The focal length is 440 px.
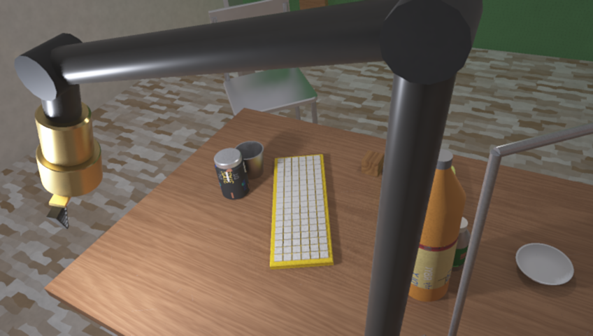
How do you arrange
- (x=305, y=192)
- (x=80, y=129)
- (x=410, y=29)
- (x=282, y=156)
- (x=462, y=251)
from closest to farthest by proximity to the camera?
(x=410, y=29)
(x=80, y=129)
(x=462, y=251)
(x=305, y=192)
(x=282, y=156)

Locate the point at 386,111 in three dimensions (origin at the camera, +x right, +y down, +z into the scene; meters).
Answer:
(0.593, -0.372, 2.873)

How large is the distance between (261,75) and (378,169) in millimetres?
1527

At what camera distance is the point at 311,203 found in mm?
1014

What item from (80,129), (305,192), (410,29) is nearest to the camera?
(410,29)

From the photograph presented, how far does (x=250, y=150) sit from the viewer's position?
1.141 m

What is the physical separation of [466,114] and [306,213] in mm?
2106

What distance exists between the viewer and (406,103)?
0.317 meters

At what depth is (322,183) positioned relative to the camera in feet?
3.507

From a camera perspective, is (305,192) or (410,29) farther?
(305,192)

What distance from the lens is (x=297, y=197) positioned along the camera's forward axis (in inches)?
40.67

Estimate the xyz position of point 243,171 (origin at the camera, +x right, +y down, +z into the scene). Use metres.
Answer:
(-0.127, 0.009, 1.035)

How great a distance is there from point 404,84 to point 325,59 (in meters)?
0.061

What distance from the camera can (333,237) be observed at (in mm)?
949

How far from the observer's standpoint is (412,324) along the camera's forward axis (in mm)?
775

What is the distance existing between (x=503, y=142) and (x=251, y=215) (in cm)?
198.8

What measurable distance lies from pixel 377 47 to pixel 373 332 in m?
0.369

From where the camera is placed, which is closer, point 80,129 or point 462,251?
point 80,129

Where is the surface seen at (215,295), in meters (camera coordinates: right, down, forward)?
(-0.162, 0.253, 0.864)

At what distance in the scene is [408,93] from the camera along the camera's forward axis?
1.023 feet

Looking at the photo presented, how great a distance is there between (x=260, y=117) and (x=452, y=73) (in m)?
1.102

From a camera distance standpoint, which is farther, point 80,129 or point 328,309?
point 328,309

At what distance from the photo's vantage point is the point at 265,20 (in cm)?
34.2
